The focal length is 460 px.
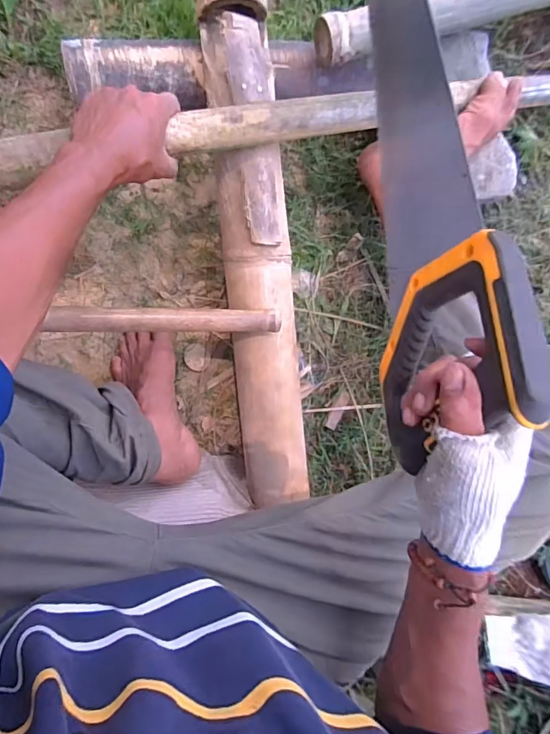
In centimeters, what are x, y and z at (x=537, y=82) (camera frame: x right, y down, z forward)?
(38.7, -42.4, 69.1)

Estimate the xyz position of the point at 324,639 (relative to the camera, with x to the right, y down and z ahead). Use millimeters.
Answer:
(47, 273, 482)

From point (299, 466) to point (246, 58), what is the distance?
0.523 meters

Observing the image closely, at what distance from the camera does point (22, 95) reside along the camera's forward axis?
643 millimetres

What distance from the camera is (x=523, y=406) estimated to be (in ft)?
0.885

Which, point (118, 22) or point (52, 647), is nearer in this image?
point (52, 647)

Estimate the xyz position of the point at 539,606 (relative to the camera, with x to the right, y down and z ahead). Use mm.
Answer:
(385, 349, 722)

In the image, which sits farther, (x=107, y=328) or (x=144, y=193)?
(x=144, y=193)

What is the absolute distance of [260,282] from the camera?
58.5 cm

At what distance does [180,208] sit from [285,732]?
2.089 feet

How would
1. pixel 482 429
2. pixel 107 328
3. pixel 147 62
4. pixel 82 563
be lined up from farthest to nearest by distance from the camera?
pixel 147 62, pixel 107 328, pixel 82 563, pixel 482 429

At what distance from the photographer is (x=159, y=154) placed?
0.467 m

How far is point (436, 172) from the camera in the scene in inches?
13.29

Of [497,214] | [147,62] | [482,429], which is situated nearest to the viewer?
[482,429]

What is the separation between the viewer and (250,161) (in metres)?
0.556

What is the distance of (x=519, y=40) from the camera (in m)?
0.778

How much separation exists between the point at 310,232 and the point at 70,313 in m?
0.387

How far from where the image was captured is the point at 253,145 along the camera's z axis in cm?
55.0

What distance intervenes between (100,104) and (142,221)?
251 mm

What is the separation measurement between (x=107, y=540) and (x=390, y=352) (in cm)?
30.6

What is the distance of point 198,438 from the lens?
2.306 feet

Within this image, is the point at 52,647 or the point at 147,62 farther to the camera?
the point at 147,62

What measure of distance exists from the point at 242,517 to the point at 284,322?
254 millimetres
